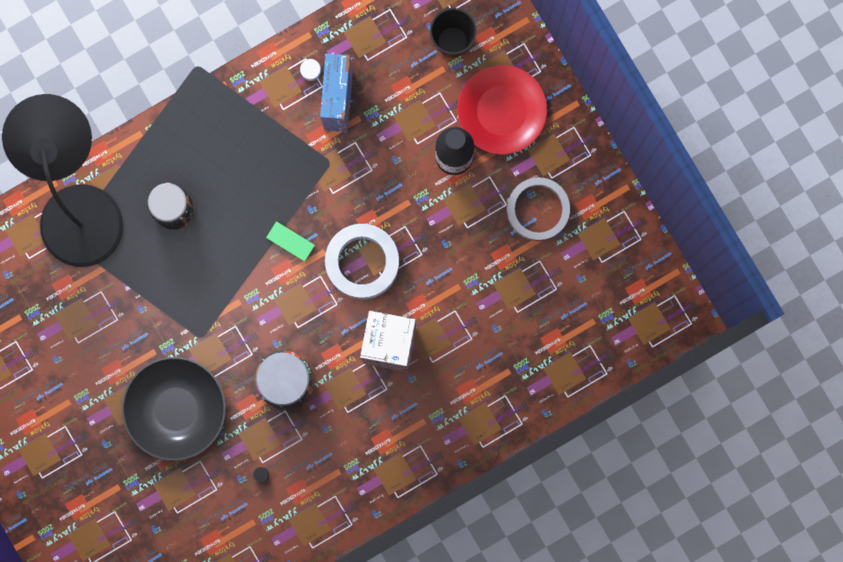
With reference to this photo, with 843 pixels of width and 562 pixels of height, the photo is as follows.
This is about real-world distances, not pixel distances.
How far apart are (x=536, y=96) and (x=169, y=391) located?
74.4 cm

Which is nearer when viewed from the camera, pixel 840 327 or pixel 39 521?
pixel 39 521

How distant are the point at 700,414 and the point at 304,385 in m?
1.081

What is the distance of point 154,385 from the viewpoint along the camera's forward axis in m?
4.523

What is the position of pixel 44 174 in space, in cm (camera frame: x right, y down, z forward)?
(-56.4, -16.0, 429.1)

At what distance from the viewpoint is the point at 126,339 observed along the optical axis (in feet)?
14.885

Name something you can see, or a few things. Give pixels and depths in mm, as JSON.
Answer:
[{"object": "block", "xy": [290, 241], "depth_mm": 4530}]

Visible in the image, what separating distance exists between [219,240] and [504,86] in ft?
1.684

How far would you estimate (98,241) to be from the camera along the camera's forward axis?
4529 millimetres

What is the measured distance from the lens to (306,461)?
4522 mm

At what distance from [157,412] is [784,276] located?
1.318m

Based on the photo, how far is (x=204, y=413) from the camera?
4.523m

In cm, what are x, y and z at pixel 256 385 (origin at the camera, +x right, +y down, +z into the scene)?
(-25.3, 16.0, 440.3)

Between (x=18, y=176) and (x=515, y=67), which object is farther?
(x=18, y=176)

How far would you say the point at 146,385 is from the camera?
14.817 feet

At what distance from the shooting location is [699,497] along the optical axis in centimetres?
522.0

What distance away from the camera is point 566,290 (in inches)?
178.75
